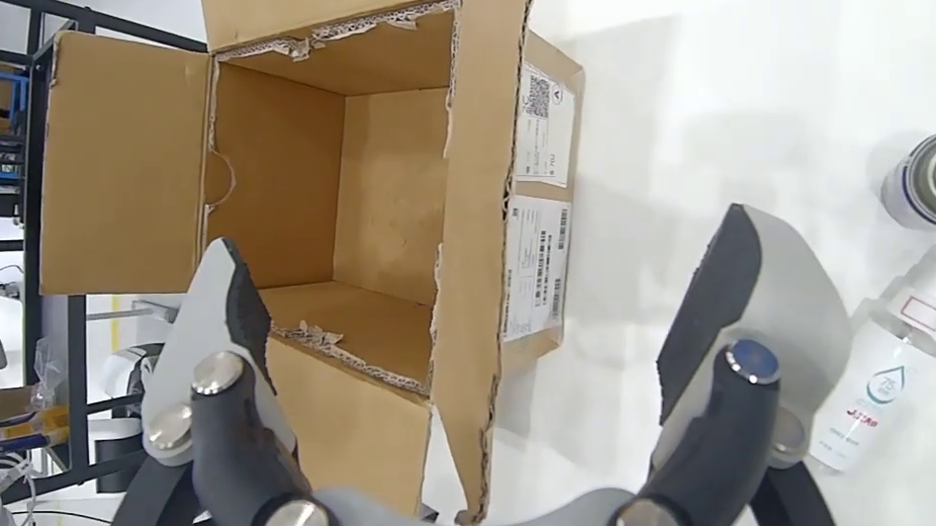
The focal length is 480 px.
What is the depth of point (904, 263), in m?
0.27
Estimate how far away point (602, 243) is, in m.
0.38
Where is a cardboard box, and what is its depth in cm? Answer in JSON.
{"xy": [353, 134], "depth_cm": 54.5}
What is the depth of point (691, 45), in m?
0.34
